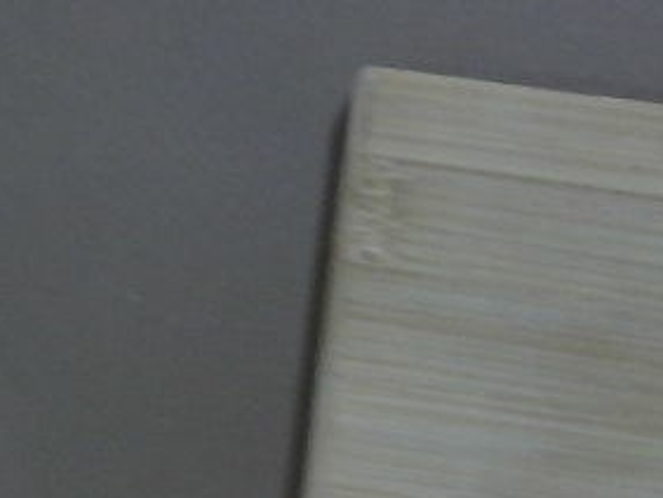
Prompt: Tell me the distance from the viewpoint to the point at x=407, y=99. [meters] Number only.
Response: 0.232

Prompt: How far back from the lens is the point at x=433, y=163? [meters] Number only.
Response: 0.232

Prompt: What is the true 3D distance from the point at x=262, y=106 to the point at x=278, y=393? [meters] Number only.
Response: 0.064

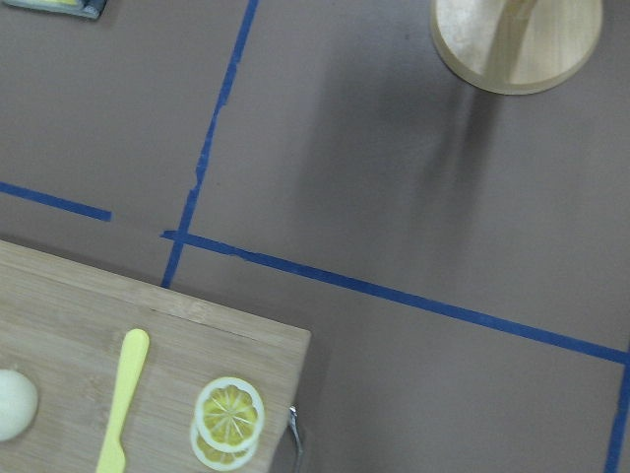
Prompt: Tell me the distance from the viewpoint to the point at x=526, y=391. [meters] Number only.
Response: 0.376

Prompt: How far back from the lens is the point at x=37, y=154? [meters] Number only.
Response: 0.447

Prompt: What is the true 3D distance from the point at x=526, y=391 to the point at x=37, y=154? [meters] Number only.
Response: 0.499

